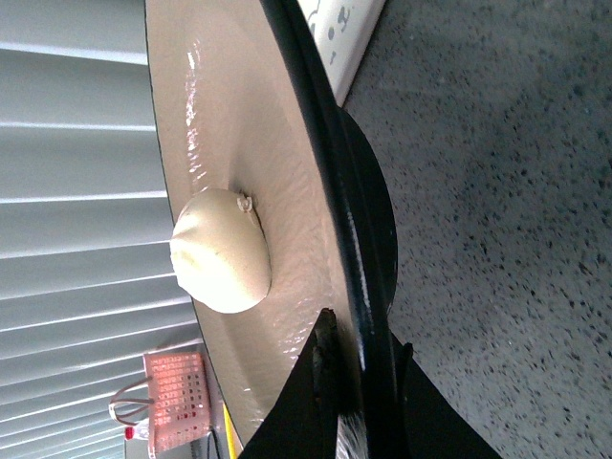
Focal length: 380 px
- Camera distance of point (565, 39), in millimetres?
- 134 millimetres
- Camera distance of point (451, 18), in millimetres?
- 182 millimetres
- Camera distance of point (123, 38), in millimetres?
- 504 millimetres
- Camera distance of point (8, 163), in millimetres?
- 615 millimetres
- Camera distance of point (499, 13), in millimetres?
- 157 millimetres
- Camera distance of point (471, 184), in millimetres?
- 177 millimetres
